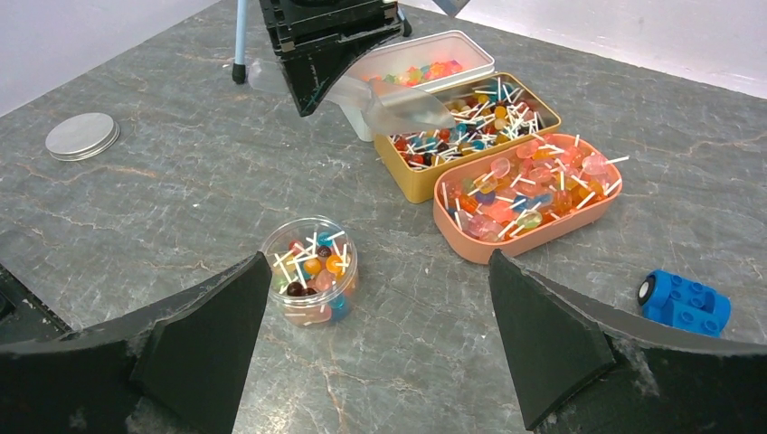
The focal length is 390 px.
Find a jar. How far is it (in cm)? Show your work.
Location: (323, 307)
Edges: (302, 218), (322, 323)
Size in pixels = sqrt((322 - 302)^2 + (323 - 218)^2) = 107 px
Physical size: about 9.7 cm
Distance from the camera = focal length * physical size / size in pixels = 390 * 9.7 / 107 = 35.4 cm
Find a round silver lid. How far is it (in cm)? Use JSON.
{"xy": [86, 133], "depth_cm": 50.7}
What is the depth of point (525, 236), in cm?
35.1
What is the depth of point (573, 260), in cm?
38.3
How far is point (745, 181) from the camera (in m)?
0.439
